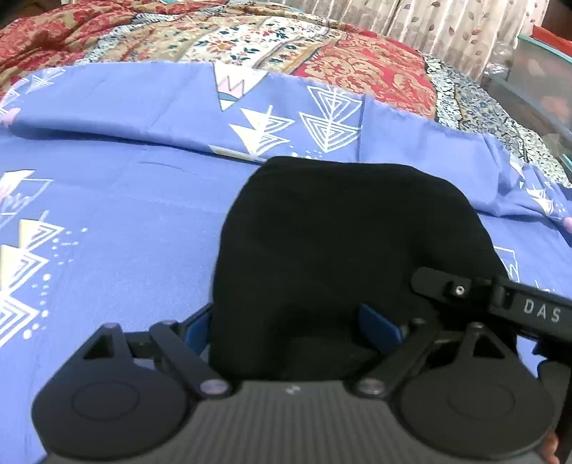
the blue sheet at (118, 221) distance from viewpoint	5.9 in.
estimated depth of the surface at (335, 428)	1.8 in.
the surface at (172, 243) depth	5.9 in.
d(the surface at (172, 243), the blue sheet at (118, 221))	1.8 in.
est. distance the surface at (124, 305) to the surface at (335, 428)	4.7 in.
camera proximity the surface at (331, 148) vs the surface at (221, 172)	The surface at (221, 172).
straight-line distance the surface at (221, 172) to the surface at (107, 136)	5.9 in.
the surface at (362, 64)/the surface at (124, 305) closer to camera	The surface at (124, 305).
